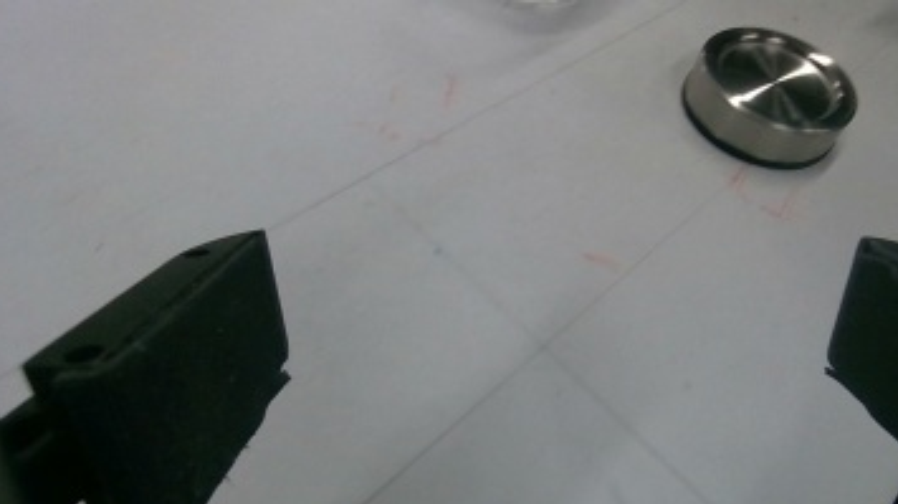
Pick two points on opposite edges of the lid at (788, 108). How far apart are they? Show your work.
Actual size: about 6.6 cm
Edges: (696, 62), (839, 134)
Apparent size = sqrt((839 - 696)^2 + (134 - 62)^2) = 160 px
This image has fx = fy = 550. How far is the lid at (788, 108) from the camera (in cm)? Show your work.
Distance from the camera = focal length * actual size / apparent size = 550 * 6.6 / 160 = 22.7 cm
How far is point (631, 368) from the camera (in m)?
0.177
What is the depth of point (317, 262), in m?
0.181
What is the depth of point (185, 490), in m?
0.065
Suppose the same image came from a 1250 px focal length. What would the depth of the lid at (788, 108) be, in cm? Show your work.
Distance from the camera = focal length * actual size / apparent size = 1250 * 6.6 / 160 = 51.6 cm
